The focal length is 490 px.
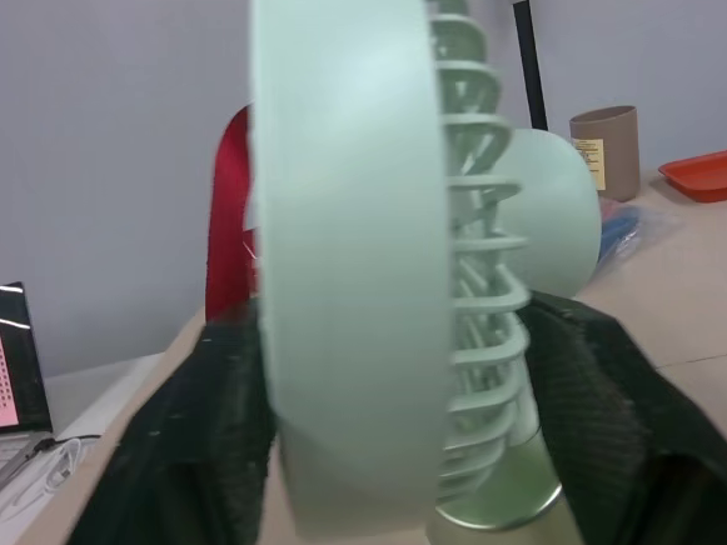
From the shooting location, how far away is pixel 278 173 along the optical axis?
2.45 inches

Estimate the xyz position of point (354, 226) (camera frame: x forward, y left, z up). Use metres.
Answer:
(0.063, 0.001, 0.006)

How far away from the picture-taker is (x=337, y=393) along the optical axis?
0.213 ft

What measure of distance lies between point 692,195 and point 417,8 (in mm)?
536

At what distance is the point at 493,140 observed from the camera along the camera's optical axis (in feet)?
0.247

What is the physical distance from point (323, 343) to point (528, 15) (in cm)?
76.3

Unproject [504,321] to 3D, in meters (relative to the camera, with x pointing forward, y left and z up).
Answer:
(0.078, -0.023, -0.008)

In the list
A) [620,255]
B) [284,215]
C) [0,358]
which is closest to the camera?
[284,215]

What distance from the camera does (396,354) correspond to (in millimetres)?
63

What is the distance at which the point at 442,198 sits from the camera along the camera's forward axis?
0.205 ft

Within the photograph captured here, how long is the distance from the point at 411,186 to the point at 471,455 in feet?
0.150

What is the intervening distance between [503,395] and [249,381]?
0.039m

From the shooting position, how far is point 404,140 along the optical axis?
0.064 metres

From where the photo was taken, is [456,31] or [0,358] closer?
[456,31]

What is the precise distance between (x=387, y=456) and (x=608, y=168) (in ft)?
1.788

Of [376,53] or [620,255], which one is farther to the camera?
[620,255]

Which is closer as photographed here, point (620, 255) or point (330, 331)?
point (330, 331)

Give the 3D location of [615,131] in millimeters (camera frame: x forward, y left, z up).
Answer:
(512, -267, 149)

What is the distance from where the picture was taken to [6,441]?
644 mm

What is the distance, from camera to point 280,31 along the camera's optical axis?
6.8 cm

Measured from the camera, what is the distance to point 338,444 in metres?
0.069

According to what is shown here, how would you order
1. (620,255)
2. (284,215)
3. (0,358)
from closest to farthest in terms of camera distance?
(284,215), (620,255), (0,358)

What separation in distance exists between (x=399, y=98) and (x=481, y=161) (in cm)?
1.8
